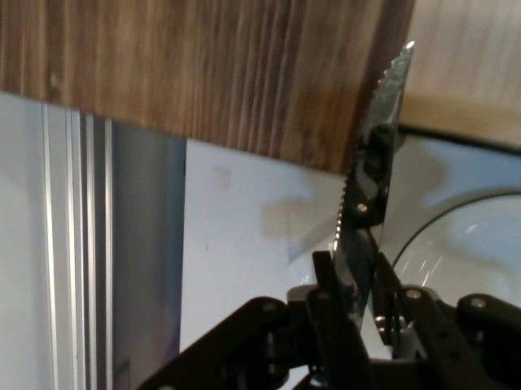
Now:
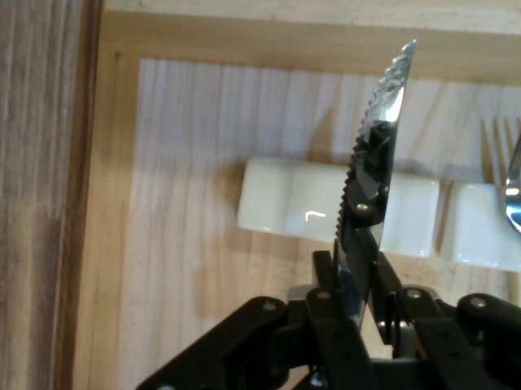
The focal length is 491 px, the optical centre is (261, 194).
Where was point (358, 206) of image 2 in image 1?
moved
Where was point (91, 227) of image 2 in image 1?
out of view
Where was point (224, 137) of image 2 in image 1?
out of view
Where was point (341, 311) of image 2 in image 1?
on the gripper
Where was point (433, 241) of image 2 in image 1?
out of view
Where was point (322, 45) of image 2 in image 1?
out of view
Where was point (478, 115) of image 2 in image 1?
out of view
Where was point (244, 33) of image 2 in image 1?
out of view
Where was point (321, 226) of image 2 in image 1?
out of view
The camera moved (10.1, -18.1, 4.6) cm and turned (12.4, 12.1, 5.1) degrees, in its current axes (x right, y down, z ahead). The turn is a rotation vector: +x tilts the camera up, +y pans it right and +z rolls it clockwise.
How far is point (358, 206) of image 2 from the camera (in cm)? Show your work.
Match in image 1: it moved, so can't triangulate
Estimated depth ≈ 16.2 cm
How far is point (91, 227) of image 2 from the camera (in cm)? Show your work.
Match in image 1: out of view, so can't triangulate
Estimated depth ≈ 31.3 cm
